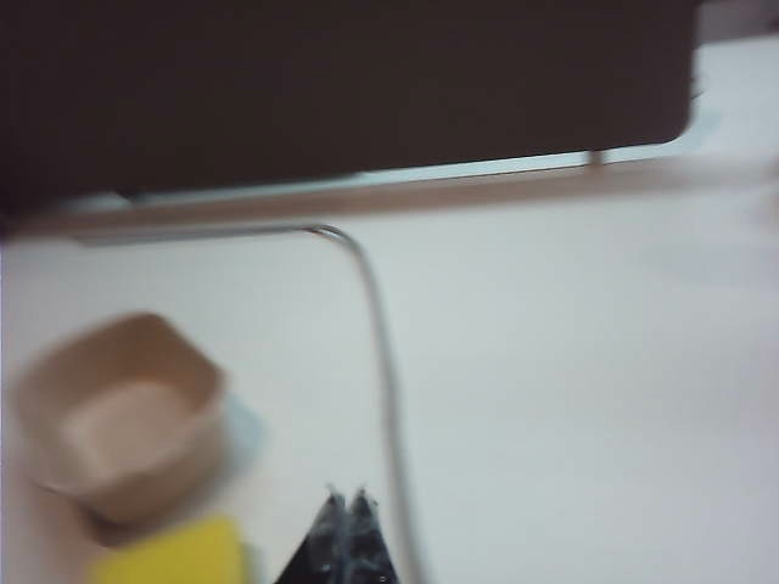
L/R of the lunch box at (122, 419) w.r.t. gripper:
Left
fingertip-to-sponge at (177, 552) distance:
208 mm
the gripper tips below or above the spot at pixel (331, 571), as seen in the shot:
Above
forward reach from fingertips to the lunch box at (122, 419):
235 mm
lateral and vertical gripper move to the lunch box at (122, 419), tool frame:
Left 199 mm, down 215 mm
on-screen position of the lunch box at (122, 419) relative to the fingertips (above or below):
Above
